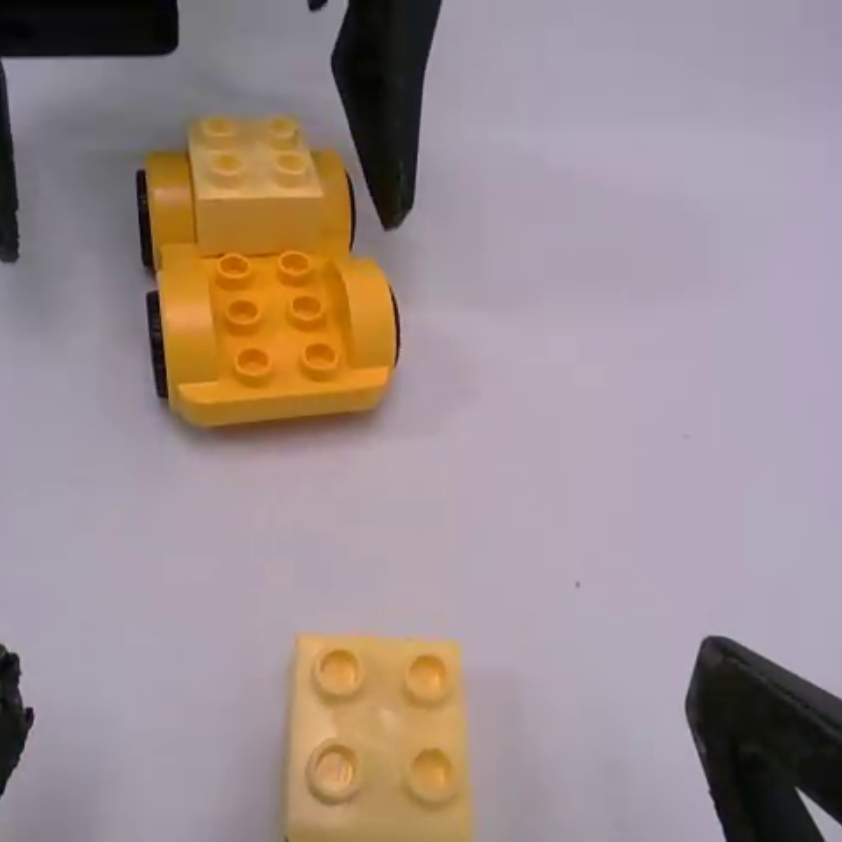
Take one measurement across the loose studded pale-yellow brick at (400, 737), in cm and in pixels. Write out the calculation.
Physical span ≈ 3.2 cm
Edges: (288, 737), (465, 737)
Span in the image = 465 - 288 = 177 px
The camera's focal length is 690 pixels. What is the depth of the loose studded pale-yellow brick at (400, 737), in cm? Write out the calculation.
Depth = focal length · physical span / span in the image = 690 · 3.2 / 177 = 12.5 cm
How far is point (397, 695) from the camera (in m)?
0.128
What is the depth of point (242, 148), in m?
0.182
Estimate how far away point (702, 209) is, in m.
0.273
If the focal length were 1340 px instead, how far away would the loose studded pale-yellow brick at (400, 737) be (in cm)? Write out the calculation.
Depth = focal length · physical span / span in the image = 1340 · 3.2 / 177 = 24.2 cm
